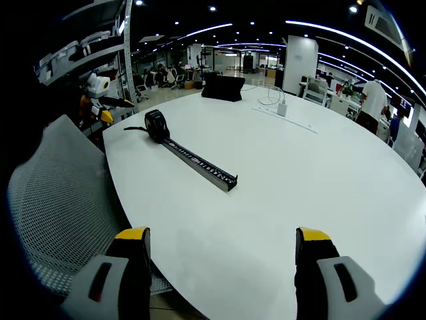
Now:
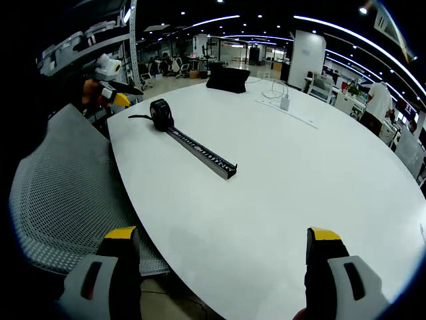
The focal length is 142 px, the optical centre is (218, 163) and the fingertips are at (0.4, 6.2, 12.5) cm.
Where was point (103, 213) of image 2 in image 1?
[99, 230]
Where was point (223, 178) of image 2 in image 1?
[223, 191]
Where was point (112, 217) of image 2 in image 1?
[108, 233]
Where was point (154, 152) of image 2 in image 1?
[150, 165]
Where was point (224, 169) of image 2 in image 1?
[224, 180]
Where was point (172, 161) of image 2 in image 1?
[169, 174]
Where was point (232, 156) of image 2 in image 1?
[230, 166]
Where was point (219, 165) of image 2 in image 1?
[219, 176]
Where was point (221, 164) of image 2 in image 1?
[220, 176]
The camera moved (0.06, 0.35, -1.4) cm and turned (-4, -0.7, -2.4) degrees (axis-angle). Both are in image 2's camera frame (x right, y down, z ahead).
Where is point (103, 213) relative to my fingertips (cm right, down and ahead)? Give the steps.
Match in image 1: (99, 230)
Lens distortion: too large to triangulate
Depth ≈ 16.9 cm
Right of the camera ≈ -19.3 cm
Down from the camera ≈ 8.4 cm
From the fingertips = (right, down, depth) − fingertips = (-19.3, 8.4, 16.9) − (0.4, 6.2, 12.5) = (-19.7, 2.2, 4.4) cm
Is that point where the fingertips would close? no
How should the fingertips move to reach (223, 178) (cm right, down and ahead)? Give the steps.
Match in image 1: (223, 191)
Lens distortion: small
Corrected for the turn = (223, 191) rotated by (4, 0.7, 2.4) degrees = (224, 181)
Disparity in y = 181 − 178 = 3 px, too small to triangulate
Depth ≈ 26.4 cm
Right of the camera = (x − centre x) × depth ÷ focal length = (223 − 218) × 26.4 ÷ 142 = 0.9 cm
Down from the camera = (y − centre y) × depth ÷ focal length = (178 − 163) × 26.4 ÷ 142 = 2.8 cm
From the fingertips = (right, down, depth) − fingertips = (0.9, 2.8, 26.4) − (0.4, 6.2, 12.5) = (0.5, -3.4, 13.9) cm
Is that point where the fingertips would close? no
